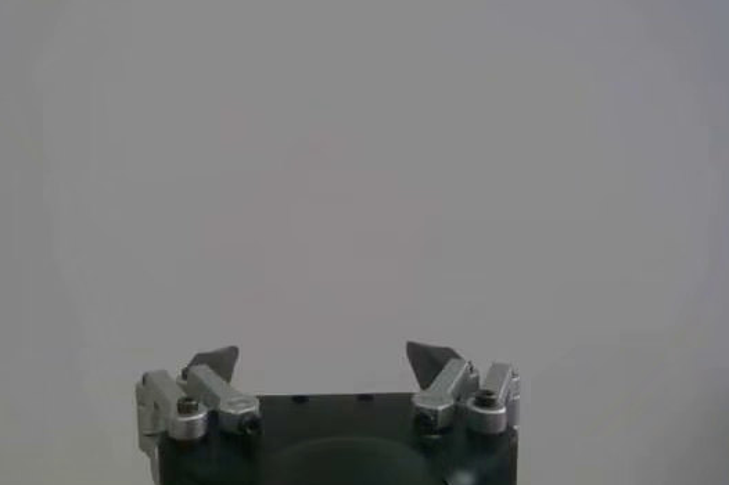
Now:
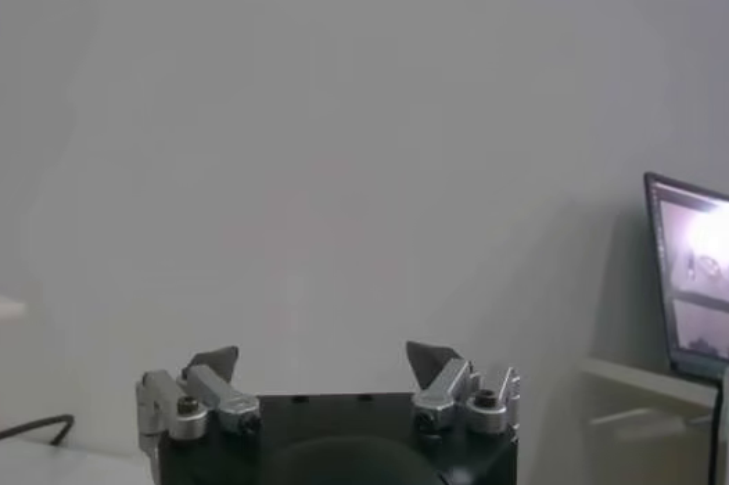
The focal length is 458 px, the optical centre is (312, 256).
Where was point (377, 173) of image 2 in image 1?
[453, 343]
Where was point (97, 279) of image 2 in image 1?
[112, 477]
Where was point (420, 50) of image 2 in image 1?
[500, 191]
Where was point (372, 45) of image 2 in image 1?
[441, 188]
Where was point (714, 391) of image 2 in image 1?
out of view
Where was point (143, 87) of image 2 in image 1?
[176, 249]
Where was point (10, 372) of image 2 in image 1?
out of view
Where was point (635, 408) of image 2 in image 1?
out of view
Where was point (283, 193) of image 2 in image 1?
[335, 370]
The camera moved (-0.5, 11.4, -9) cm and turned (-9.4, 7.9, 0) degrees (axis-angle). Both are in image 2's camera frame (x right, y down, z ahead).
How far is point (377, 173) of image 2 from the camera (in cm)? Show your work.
Match in image 1: (453, 343)
Lens distortion: small
With the camera's turn undone = (453, 343) rotated by (9.4, -7.9, 0) degrees = (384, 265)
Shift in y = 265 - 173 = 92 px
Pixels from centre = 265 - 256 = 9 px
Depth = (focal length · move down - pixels from centre · move ahead) / shift = (458 · 11.4 - 9 · (-9)) / 92 = (5221.2 - (-81)) / 92 = 5302.2 / 92 = 57.6 cm
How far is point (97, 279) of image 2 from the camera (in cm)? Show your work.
Match in image 1: (112, 477)
Lens distortion: small
With the camera's turn undone = (112, 477) rotated by (9.4, -7.9, 0) degrees = (48, 402)
Shift in y = 402 - 279 = 123 px
Pixels from centre = 402 - 256 = 146 px
Depth = (focal length · move down - pixels from centre · move ahead) / shift = (458 · 11.4 - 146 · (-9)) / 123 = (5221.2 - (-1314)) / 123 = 6535.2 / 123 = 53.1 cm
